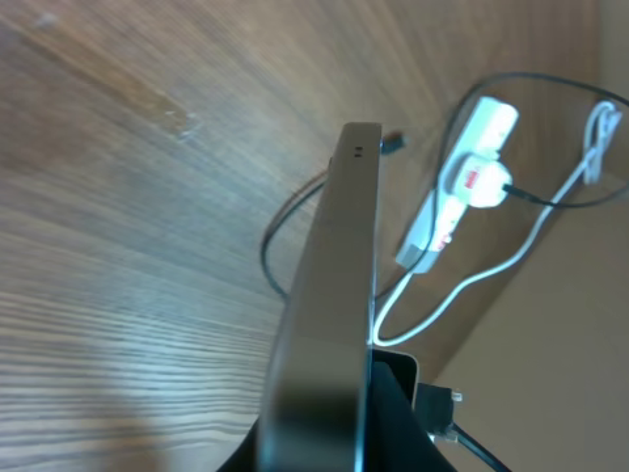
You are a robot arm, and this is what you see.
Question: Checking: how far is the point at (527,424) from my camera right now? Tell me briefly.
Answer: Around 748 mm.

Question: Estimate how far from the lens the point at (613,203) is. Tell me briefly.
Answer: 787 mm.

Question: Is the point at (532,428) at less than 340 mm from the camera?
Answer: nope

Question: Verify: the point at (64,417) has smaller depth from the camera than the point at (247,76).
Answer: nope

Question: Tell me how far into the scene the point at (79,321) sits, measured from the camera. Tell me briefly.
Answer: It's 275 mm away.

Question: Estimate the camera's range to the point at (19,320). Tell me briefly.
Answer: Around 250 mm.

